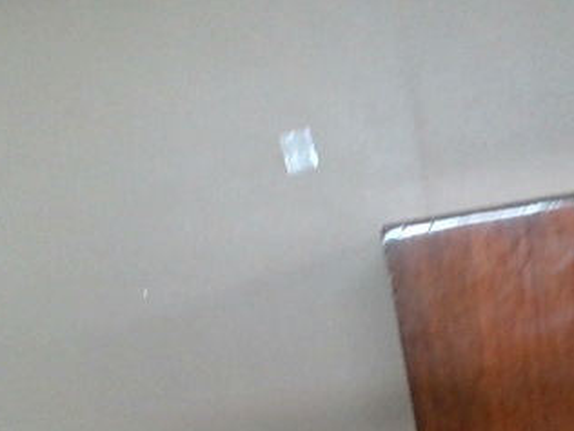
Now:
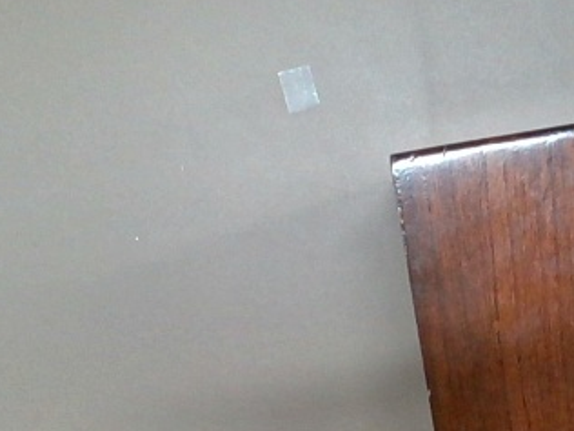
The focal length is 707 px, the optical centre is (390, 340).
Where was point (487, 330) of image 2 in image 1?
[473, 387]
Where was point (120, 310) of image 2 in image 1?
[128, 359]
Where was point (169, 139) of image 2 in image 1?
[176, 198]
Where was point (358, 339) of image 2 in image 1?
[356, 386]
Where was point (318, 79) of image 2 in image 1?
[317, 142]
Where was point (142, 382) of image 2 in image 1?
[148, 429]
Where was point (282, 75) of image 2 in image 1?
[282, 138]
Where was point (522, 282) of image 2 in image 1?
[505, 343]
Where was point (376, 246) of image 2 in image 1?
[373, 298]
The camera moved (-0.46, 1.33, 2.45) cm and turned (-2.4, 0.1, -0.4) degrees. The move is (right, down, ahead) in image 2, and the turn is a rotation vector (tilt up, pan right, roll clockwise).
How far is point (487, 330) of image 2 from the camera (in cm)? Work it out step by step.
In image 1: (473, 387)
Lens distortion: small
Corrected for the turn = (473, 387) rotated by (2.4, -0.1, 0.4) degrees = (471, 358)
Shift in y = 358 − 330 = 28 px
Pixels from centre = 358 − 340 = 18 px
Depth = (focal length × move down − pixels from centre × move ahead) ÷ shift = (707 × 1.33 − 18 × 2.45) ÷ 28 = (940.31 − 44.1) ÷ 28 = 896.21 ÷ 28 = 32.0 cm
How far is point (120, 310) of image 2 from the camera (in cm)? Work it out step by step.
In image 1: (128, 359)
Lens distortion: small
Corrected for the turn = (128, 359) rotated by (2.4, -0.1, 0.4) degrees = (127, 328)
Shift in y = 328 − 310 = 18 px
Pixels from centre = 328 − 340 = -12 px
Depth = (focal length × move down − pixels from centre × move ahead) ÷ shift = (707 × 1.33 − (-12) × 2.45) ÷ 18 = (940.31 − (-29.4)) ÷ 18 = 969.71 ÷ 18 = 53.9 cm
